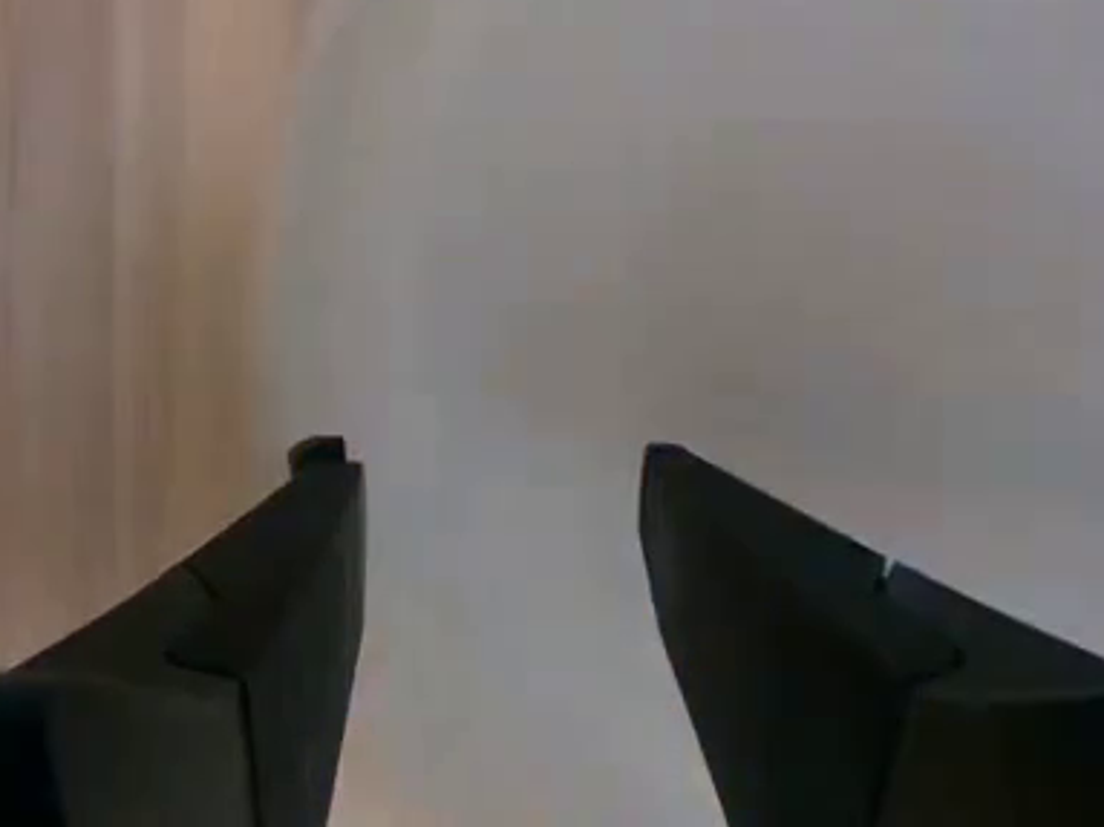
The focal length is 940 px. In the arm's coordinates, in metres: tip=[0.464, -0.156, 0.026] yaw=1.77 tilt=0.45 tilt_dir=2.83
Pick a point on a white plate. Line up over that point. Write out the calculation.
White plate: pixel (822, 168)
Going straight down, the gripper lands at: (460, 456)
Offset right in the picture ≈ 0.060 m
Offset up in the picture ≈ 0.044 m
Picture right, in the arm's axes = (cos(yaw), sin(yaw)) = (cos(1.77), sin(1.77)) = (-0.198, 0.980)
Picture up, in the arm's axes = (-sin(yaw), cos(yaw)) = (-0.980, -0.198)
Move = offset right × picture right + offset up × picture up = 0.060 × (-0.198, 0.980) + 0.044 × (-0.980, -0.198) = (-0.055, 0.050) m
Target = tip + move = (0.464, -0.156) + (-0.055, 0.050) = (0.409, -0.106) m
Length of the move = √((-0.055)² + 0.050²) = 0.074 m
Lined up before moving (within 0.02 m)? 0.074 ≥ 0.02, so no
